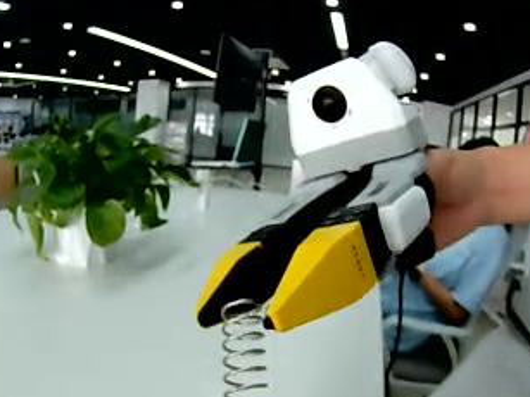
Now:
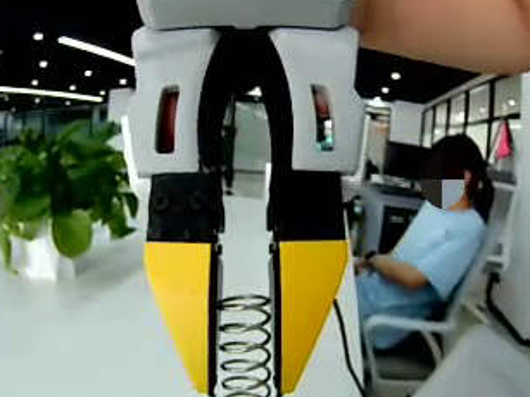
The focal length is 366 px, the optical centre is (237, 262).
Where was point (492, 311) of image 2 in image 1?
[512, 318]
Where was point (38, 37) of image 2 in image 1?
[68, 26]
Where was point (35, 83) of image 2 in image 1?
[63, 72]
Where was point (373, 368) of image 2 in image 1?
[390, 369]
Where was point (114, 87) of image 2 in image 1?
[143, 78]
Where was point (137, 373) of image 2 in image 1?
[166, 361]
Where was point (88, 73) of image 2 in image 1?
[117, 63]
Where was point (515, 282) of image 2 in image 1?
out of view
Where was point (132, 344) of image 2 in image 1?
[161, 333]
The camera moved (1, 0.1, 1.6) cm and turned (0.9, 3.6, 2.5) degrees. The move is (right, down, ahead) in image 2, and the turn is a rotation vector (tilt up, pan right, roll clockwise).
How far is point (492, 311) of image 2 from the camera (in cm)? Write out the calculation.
Same point in image 1: (512, 318)
Lens distortion: too large to triangulate
Depth: about 246.5 cm
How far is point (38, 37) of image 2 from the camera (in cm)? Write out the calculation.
Same point in image 1: (68, 26)
Lens distortion: too large to triangulate
Depth: about 405.1 cm
